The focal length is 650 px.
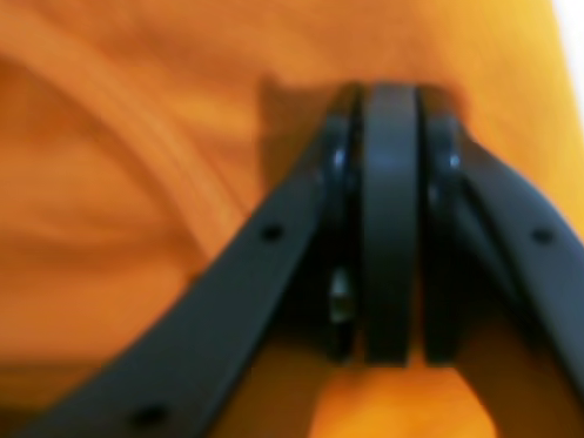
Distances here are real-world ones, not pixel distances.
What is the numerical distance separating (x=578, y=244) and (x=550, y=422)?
0.024 meters

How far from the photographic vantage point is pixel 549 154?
0.395 feet

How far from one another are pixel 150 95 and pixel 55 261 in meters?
0.042

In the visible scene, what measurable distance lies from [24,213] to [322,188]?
0.259 ft

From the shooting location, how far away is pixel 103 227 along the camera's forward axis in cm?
14.4

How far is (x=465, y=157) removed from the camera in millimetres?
95

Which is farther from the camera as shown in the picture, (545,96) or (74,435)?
(545,96)

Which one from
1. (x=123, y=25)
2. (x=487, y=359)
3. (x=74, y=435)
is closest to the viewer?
(x=74, y=435)

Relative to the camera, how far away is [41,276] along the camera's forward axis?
0.489 feet

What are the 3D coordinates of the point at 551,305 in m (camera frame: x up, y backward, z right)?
(-0.010, -0.068, 0.029)

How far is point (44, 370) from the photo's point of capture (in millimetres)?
155

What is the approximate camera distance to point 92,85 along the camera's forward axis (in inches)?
5.29

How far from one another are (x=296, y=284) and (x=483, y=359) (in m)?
0.029

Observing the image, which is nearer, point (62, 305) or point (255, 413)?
point (255, 413)

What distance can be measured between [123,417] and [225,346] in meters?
0.012

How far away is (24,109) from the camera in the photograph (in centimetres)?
14.0

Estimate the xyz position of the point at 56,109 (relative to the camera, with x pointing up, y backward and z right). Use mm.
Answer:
(22, -139, -46)

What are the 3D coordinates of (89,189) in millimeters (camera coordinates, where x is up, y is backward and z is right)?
(6, -142, -40)

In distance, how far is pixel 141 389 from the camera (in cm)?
6.6

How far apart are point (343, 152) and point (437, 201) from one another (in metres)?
0.017

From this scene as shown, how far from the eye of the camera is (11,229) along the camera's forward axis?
0.147 metres

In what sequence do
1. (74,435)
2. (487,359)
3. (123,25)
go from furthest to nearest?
(123,25) > (487,359) > (74,435)
